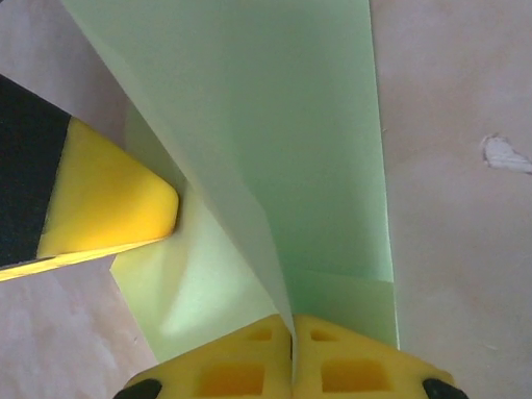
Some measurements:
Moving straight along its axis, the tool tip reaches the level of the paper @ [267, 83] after 4 cm.
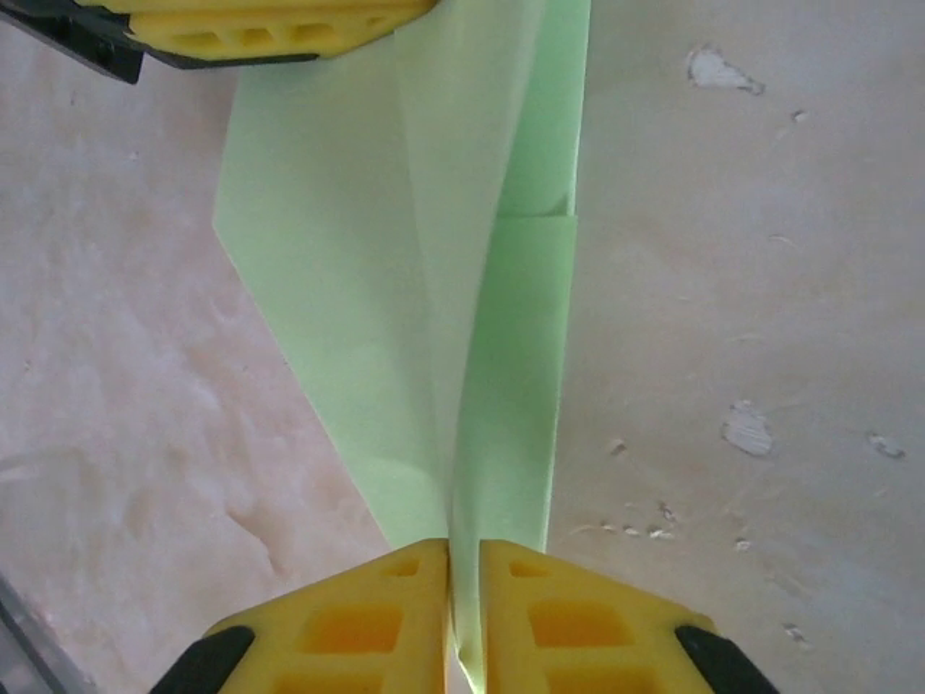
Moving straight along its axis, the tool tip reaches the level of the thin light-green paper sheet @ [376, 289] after 5 cm.
